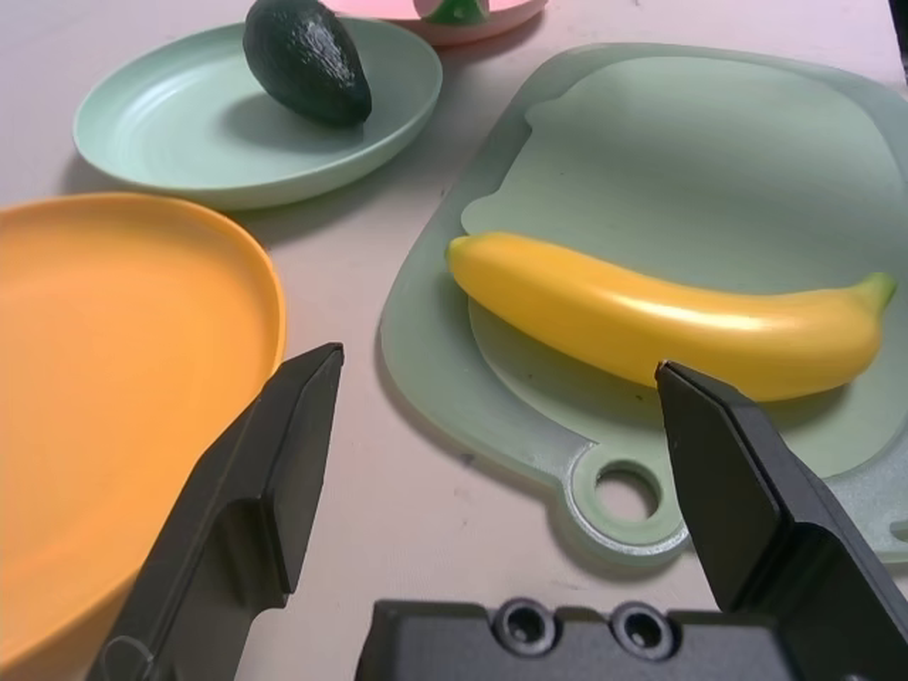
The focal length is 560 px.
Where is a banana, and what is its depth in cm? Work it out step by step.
Pixel: (667, 319)
Edge pixels: (473, 300), (879, 343)
Size in pixels = sqrt((879 - 473)^2 + (343 - 300)^2) = 408 px
Actual size ≈ 13.1 cm
Distance from the camera = focal length * actual size / size in pixels = 560 * 13.1 / 408 = 18.0 cm
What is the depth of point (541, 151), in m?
0.295
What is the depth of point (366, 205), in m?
0.274
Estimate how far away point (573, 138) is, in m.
0.302
